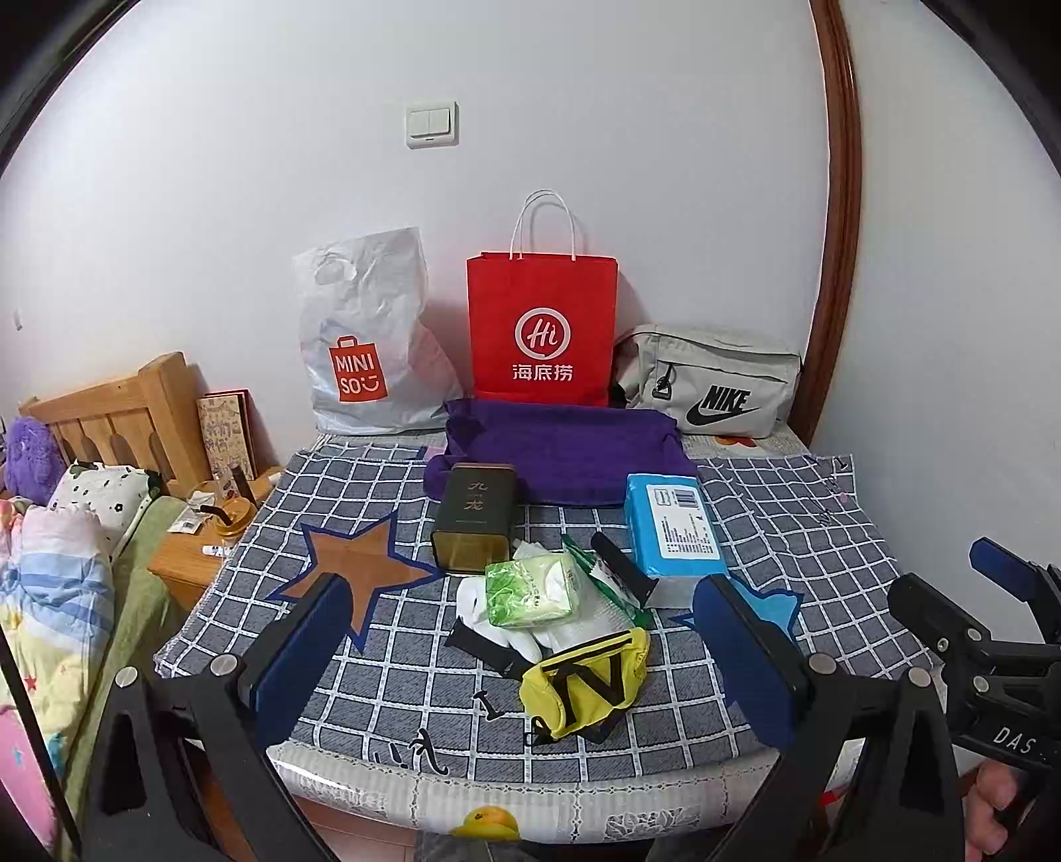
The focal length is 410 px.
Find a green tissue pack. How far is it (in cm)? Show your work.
Location: (532, 591)
Edge pixels: (527, 557), (535, 626)
Size in the image = √((535 − 527)² + (626 − 557)²) = 69 px
Physical size ≈ 5.7 cm
Depth = focal length × physical size ÷ size in the image = 410 × 5.7 ÷ 69 = 33.9 cm
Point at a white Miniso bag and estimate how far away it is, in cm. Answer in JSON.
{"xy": [381, 375], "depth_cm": 55.8}
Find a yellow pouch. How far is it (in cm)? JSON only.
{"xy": [572, 689], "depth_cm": 28.3}
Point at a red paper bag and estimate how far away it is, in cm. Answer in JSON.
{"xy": [539, 312], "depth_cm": 58.9}
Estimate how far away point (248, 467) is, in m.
0.806
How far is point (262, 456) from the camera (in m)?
0.872
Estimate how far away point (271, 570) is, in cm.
39.0
